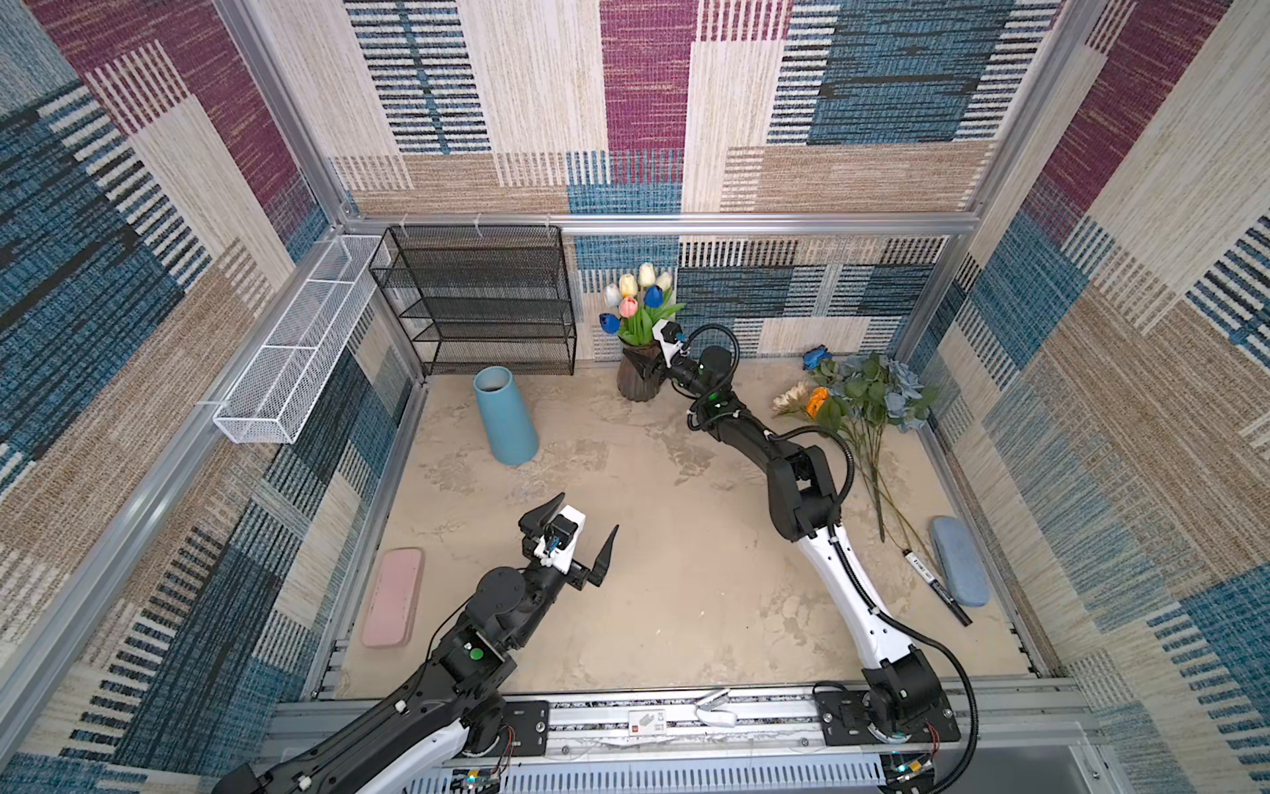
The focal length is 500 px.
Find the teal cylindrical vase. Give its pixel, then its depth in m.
(508, 422), 0.966 m
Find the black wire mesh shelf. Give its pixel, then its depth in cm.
(468, 300), 113.0 cm
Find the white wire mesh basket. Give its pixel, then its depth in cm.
(340, 286), 89.5 cm
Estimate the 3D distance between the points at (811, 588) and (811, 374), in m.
0.525
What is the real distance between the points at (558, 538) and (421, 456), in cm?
59.9
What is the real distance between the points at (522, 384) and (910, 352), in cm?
95.9
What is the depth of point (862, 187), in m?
0.954
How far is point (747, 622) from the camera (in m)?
0.842
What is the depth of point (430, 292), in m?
1.112
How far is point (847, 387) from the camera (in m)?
1.044
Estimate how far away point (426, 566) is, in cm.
91.5
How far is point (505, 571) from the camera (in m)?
0.597
